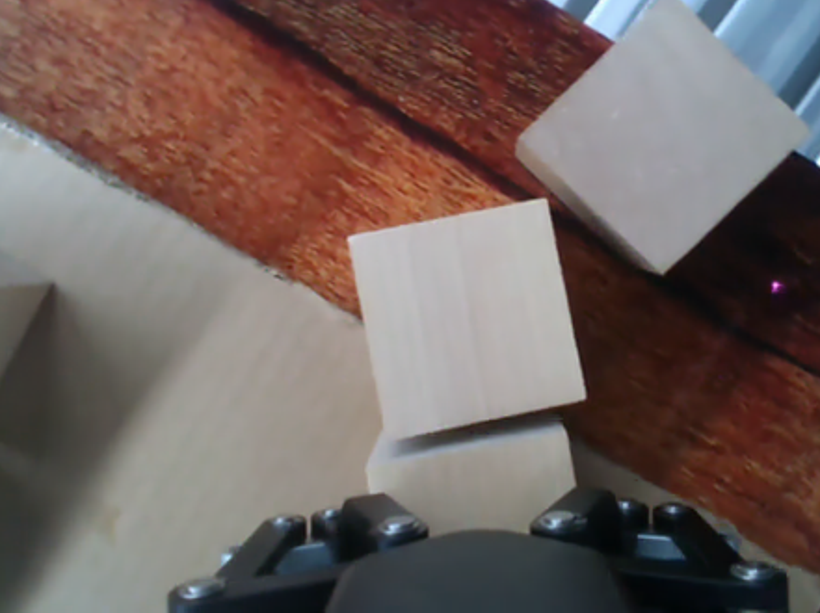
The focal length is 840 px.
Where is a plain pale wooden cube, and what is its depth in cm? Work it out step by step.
Pixel: (668, 130)
Edge pixels: (589, 68), (730, 209)
Span in the image = sqrt((730 - 589)^2 + (209 - 68)^2) = 199 px
Actual span: about 5.7 cm
Depth = focal length * actual span / span in the image = 840 * 5.7 / 199 = 24.1 cm
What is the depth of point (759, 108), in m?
0.24
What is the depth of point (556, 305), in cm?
24.1
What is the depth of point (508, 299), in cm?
24.1
